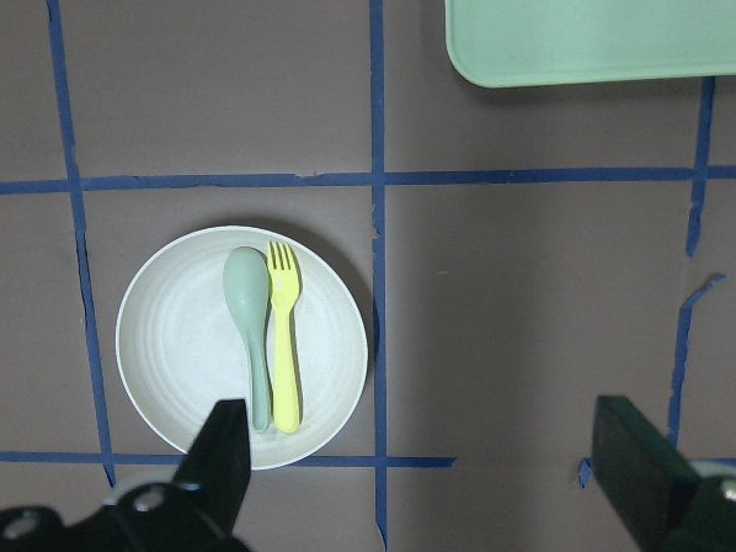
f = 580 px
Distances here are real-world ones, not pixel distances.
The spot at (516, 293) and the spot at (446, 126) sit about 5.5 in from each other.
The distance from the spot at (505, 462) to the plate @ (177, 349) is 11.4 in.
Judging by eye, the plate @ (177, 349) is 18.8 in from the camera.
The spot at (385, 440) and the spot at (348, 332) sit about 4.1 in from each other.
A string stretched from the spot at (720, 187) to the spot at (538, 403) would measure 8.5 in.
